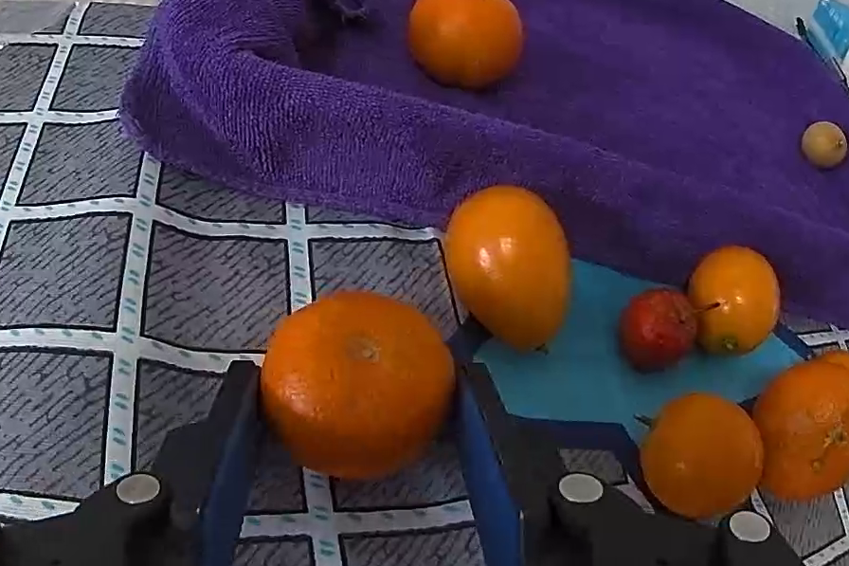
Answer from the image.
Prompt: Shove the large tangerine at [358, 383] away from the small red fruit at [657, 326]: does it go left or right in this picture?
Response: Left.

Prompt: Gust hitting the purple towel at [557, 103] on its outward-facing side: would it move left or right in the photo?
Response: Left.

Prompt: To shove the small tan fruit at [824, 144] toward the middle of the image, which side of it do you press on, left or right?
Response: Right.

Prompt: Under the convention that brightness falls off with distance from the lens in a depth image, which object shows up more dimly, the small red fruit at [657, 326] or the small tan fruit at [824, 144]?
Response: The small tan fruit.

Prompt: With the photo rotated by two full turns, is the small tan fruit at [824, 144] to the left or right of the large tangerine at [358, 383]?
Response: Right.

